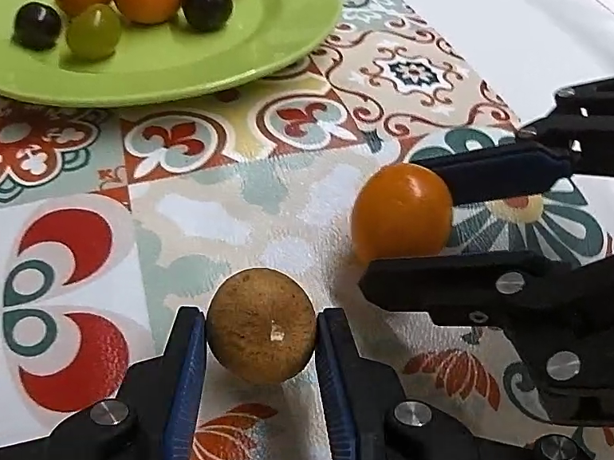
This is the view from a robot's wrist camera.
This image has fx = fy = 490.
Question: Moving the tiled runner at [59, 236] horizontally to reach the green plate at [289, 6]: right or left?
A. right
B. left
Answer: A.

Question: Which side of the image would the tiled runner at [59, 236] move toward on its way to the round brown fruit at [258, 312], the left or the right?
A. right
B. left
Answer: A.

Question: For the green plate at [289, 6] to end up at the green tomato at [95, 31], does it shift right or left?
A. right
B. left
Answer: B.

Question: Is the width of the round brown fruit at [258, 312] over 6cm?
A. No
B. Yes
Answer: A.

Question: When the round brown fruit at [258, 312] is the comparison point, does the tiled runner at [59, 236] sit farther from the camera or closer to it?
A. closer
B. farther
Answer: B.

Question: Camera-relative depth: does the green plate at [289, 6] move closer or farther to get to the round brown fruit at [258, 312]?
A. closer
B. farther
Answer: A.

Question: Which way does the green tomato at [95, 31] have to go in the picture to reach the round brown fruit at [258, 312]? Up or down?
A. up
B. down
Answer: B.

